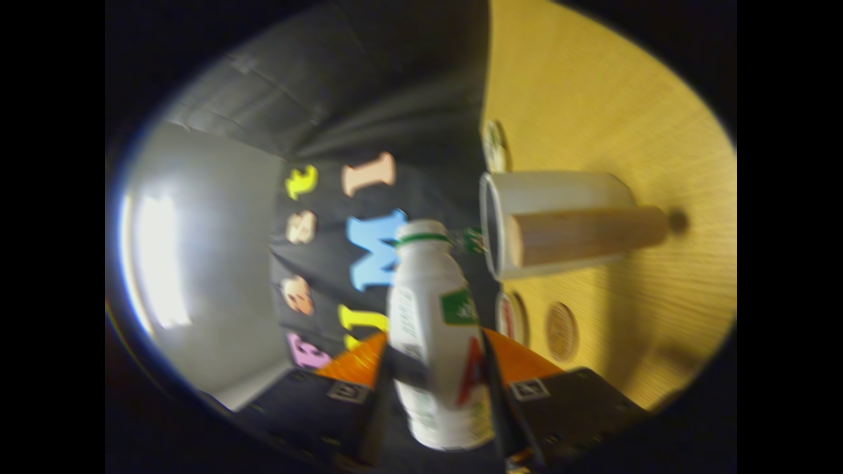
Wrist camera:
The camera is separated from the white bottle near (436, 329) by 0.097 meters.
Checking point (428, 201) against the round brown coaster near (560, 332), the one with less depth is the round brown coaster near (560, 332).
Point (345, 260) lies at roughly 0.890 meters from the camera.
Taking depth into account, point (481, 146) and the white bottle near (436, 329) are 0.856 meters apart.
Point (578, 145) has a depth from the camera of 0.133 meters.
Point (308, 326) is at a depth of 0.913 meters.
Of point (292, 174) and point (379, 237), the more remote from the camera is point (292, 174).
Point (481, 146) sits 0.774 meters from the camera.
